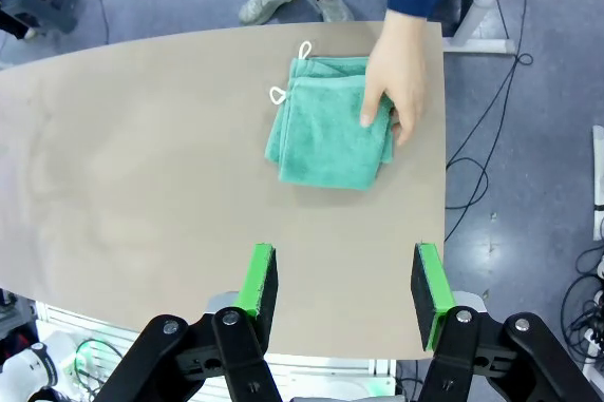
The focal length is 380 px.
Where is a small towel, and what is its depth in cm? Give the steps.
Pixel: (321, 147)
Edges: (326, 186), (338, 58)
Size in pixels = √((338 - 326)² + (186 - 58)²) = 129 px
Real size ≈ 21.6 cm
Distance from the camera = focal length × real size / size in pixels = 380 × 21.6 / 129 = 63.6 cm
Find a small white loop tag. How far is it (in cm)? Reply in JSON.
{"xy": [274, 91], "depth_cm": 64.7}
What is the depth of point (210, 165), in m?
0.663
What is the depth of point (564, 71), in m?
1.437
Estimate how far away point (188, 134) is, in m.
0.668
